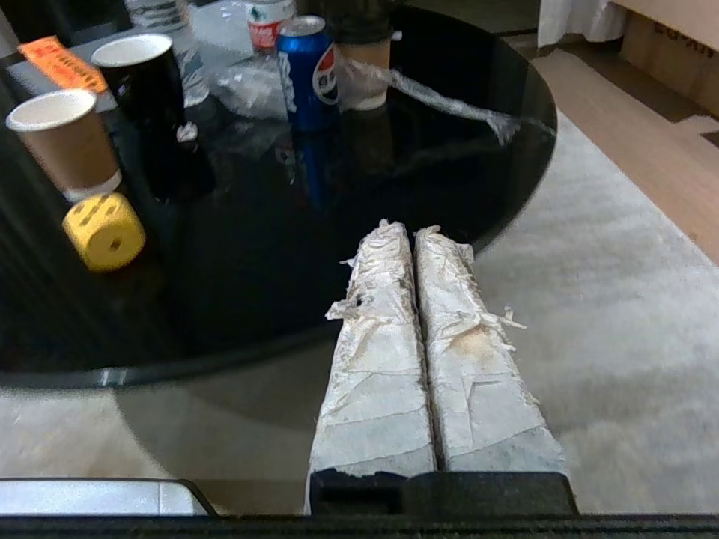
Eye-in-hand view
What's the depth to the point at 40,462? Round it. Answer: Around 77cm.
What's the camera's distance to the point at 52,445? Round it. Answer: Around 79cm.
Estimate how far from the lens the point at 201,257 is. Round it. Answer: Around 45cm.
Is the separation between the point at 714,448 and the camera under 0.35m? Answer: Nope.
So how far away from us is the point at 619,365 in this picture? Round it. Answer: Around 81cm.
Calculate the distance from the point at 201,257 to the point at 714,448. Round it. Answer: Around 77cm.
